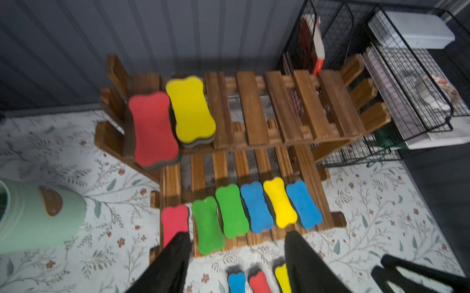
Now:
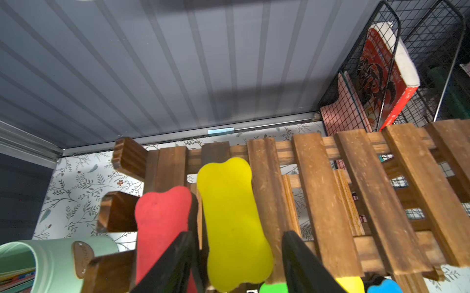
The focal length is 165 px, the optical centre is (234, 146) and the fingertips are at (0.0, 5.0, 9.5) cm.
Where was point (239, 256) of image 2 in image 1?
[196, 123]
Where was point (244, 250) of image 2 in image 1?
[199, 122]
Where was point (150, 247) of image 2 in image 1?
[144, 123]
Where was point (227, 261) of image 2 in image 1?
[188, 126]
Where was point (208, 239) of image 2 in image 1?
[176, 118]
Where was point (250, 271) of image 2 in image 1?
[202, 129]
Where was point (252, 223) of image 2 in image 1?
[203, 110]
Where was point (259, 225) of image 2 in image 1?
[208, 112]
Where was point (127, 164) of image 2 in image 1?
[117, 74]
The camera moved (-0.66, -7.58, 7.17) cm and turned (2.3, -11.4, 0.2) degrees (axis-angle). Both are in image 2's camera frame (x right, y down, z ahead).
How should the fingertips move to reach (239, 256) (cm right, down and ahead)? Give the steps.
Same point in image 1: (196, 123)
Lens distortion: small
With the camera's turn undone = (196, 123) rotated by (-2.3, 11.4, -0.2) degrees = (230, 130)
Parallax in y = 130 - 256 = -126 px
Pixels from centre = 130 - 146 = -16 px
Depth = (focal length * move down - pixels from centre * move ahead) / parallax = (165 * (-7.58) - (-16) * 7.17) / (-126) = (-1250.7 - (-114.72)) / (-126) = -1135.98 / (-126) = 9.0 cm
Right of the camera: about 0.3 cm
Down from the camera: about 5.7 cm
From the fingertips = (right, down, depth) - fingertips = (0.3, 5.7, 9.0) - (0.0, 5.0, 9.5) = (0.3, 0.7, -0.5) cm
Between the fingers? yes
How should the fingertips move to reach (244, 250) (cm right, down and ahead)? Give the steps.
Same point in image 1: (199, 122)
Lens distortion: small
With the camera's turn undone = (199, 122) rotated by (-2.3, 11.4, -0.2) degrees = (232, 129)
Parallax in y = 129 - 250 = -121 px
Pixels from centre = 129 - 146 = -17 px
Depth = (focal length * move down - pixels from centre * move ahead) / parallax = (165 * (-7.58) - (-17) * 7.17) / (-121) = (-1250.7 - (-121.89)) / (-121) = -1128.81 / (-121) = 9.3 cm
Right of the camera: about 0.6 cm
Down from the camera: about 5.5 cm
From the fingertips = (right, down, depth) - fingertips = (0.6, 5.5, 9.3) - (0.0, 5.0, 9.5) = (0.6, 0.5, -0.2) cm
Between the fingers? yes
